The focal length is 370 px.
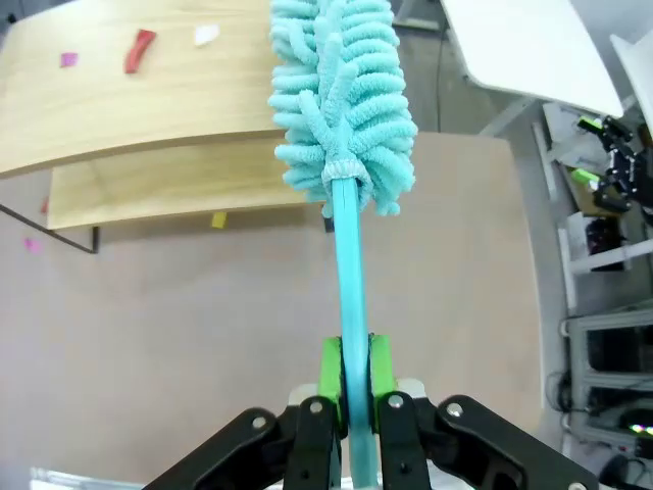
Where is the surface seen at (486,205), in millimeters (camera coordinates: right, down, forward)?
(297, -86, 665)

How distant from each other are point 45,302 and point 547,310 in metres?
2.07

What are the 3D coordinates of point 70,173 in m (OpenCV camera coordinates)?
(-0.343, -0.102, 0.397)

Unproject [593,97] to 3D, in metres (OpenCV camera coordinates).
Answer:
(0.764, -0.446, 0.820)

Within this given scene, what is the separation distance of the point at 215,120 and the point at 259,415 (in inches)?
8.55

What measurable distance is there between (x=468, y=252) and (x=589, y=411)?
159.3 cm

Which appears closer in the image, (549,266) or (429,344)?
(429,344)

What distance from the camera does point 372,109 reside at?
132 millimetres

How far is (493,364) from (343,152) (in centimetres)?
60.6

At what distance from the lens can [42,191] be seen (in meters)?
0.54

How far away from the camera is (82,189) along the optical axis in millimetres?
397

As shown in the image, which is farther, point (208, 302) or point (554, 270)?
point (554, 270)

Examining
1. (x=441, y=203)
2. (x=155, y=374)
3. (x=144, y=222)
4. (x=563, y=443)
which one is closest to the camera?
(x=155, y=374)

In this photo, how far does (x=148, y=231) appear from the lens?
1.833ft

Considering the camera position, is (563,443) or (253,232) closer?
(253,232)

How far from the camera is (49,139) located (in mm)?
227

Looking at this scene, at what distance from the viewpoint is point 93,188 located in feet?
1.31

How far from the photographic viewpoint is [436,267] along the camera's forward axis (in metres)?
0.62

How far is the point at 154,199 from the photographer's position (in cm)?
41.0

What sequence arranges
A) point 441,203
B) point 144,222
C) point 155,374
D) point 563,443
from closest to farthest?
point 155,374, point 144,222, point 441,203, point 563,443

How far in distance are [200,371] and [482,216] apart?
1.841 ft

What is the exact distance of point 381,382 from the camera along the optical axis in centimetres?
11.6
